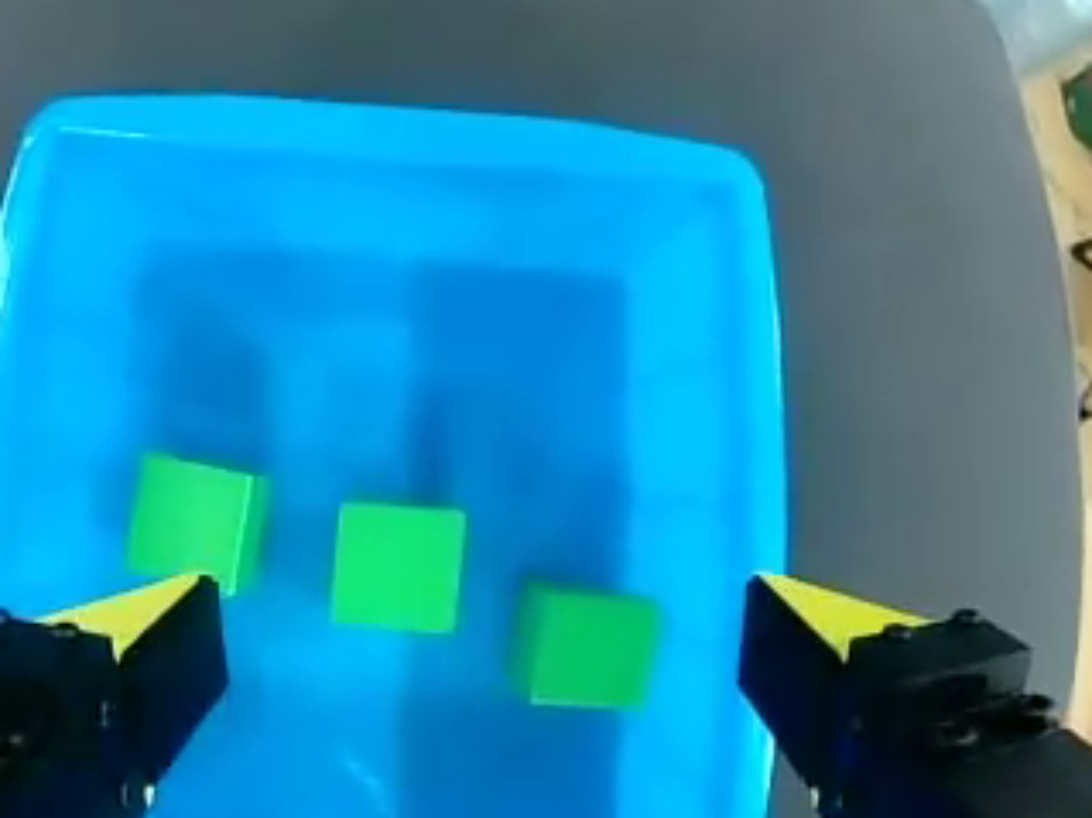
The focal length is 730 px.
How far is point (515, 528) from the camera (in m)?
0.198
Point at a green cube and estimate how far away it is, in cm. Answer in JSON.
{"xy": [398, 552], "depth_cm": 16.2}
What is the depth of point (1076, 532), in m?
0.237
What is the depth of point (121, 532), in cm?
17.7
